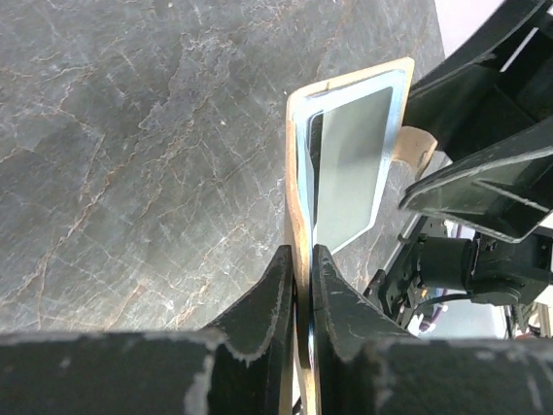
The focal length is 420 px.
For the log: distance between the spot at pixel 312,264 and the spot at pixel 267,126 in meters?

About 0.209 m.

For the log: distance between the spot at pixel 40,319 and the spot at pixel 370,88 in meters?

About 0.182 m.

For the log: distance between the spot at pixel 328,122 and the spot at pixel 415,86 in meters?

About 0.074 m.

